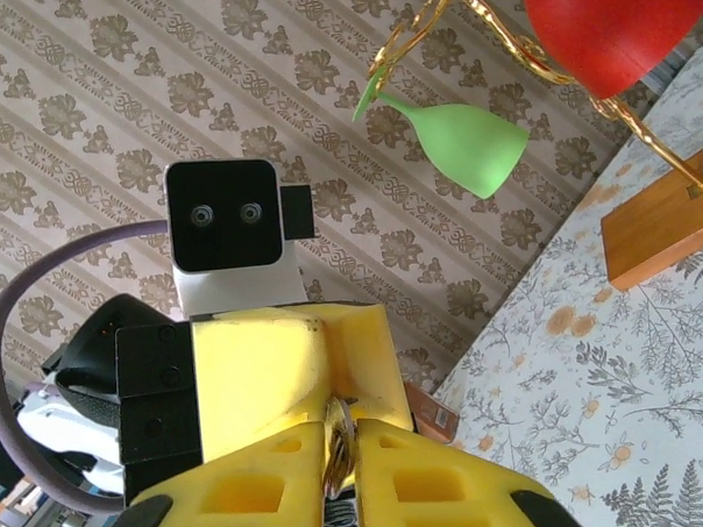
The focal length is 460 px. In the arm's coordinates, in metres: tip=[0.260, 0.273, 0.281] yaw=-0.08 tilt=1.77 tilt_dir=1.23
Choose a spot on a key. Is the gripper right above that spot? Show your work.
Key: at (338, 439)
Where the gripper would land: (339, 442)
Gap right in the image: about 0.002 m
Gap up in the image: about -0.006 m
Image right, in the arm's axes = (cos(yaw), sin(yaw)) = (cos(-0.08), sin(-0.08)) = (0.997, -0.080)
Image up, in the arm's axes = (-sin(yaw), cos(yaw)) = (0.080, 0.997)
Move = gap right * image right + gap up * image up = 0.002 * (0.997, -0.080) + (-0.006) * (0.080, 0.997) = (0.002, -0.006) m
New position = tip + move = (0.260, 0.273) + (0.002, -0.006) = (0.262, 0.267) m
Length of the move = sqrt(0.002^2 + (-0.006)^2) = 0.006 m
Lined up (within 0.02 m)? 0.006 < 0.02, so yes
